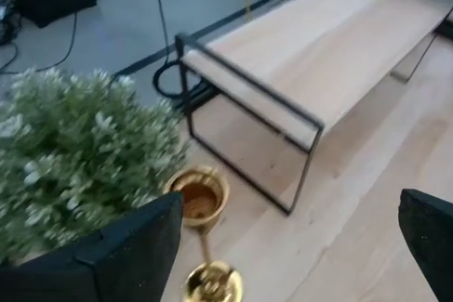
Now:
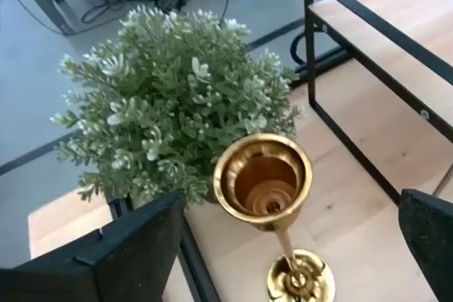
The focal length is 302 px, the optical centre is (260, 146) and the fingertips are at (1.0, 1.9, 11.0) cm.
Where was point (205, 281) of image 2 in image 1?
out of view
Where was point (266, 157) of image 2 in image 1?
[192, 183]
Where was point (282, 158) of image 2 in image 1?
[204, 182]
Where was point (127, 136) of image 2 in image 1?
[35, 192]
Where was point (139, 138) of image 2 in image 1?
[49, 192]
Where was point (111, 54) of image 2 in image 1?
[3, 116]
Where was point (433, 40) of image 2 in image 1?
[279, 82]
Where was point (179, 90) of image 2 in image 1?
[85, 142]
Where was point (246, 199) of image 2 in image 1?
[183, 212]
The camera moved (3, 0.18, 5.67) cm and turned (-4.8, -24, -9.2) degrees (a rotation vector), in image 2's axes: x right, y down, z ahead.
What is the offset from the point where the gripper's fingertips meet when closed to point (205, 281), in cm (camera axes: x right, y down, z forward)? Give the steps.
Match in image 1: out of view, so can't triangulate
Depth by eye ≈ 30.5 cm
Right of the camera = (x - centre x) × depth / focal length = (205 - 260) × 30.5 / 302 = -5.6 cm
Down from the camera = (y - centre y) × depth / focal length = (281 - 146) × 30.5 / 302 = 13.6 cm
Offset = (right, down, depth) - fingertips = (-5.6, 13.6, 30.5) - (1.0, 1.9, 11.0) = (-6.6, 11.7, 19.5) cm
Would closing now pinch that exact spot? no
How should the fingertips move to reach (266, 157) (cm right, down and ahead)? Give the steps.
Match in image 1: (192, 183)
Lens distortion: small
Without the rotation = (192, 183) rotated by (4.8, 24, 9.2) degrees = (317, 156)
Disparity in x = 317 - 266 = 51 px
Pixels from centre = 317 - 260 = 57 px
Depth = (focal length × move right - pixels from centre × move ahead) / disparity = (302 × 3 - 57 × 5.67) / 51 = (906 - 323.19) / 51 = 582.81 / 51 = 11.4 cm
Right of the camera = (x - centre x) × depth / focal length = (266 - 260) × 11.4 / 302 = 0.2 cm
Down from the camera = (y - centre y) × depth / focal length = (157 - 146) × 11.4 / 302 = 0.4 cm
Offset = (right, down, depth) - fingertips = (0.2, 0.4, 11.4) - (1.0, 1.9, 11.0) = (-0.8, -1.5, 0.4) cm
Would closing now pinch that exact spot? maybe
